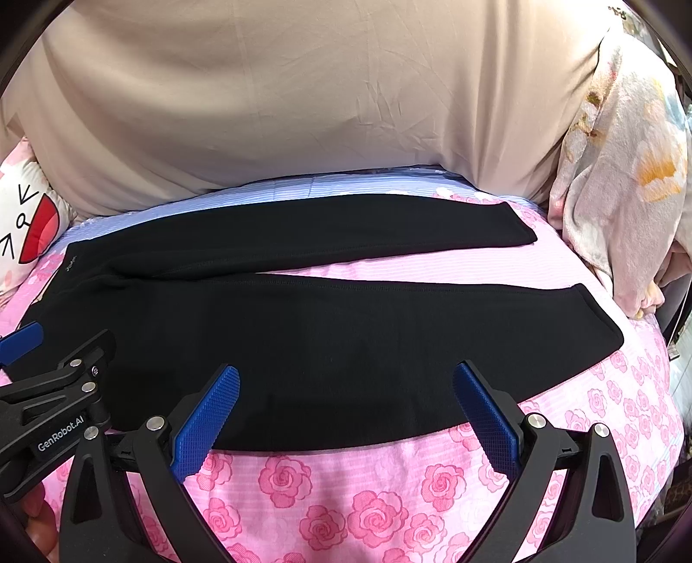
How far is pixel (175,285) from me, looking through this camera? about 27.8 cm
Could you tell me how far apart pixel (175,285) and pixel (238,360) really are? about 14.3 cm
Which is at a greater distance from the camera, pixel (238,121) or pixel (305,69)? pixel (238,121)
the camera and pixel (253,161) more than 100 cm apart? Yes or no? no
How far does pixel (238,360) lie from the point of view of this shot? about 22.0 cm
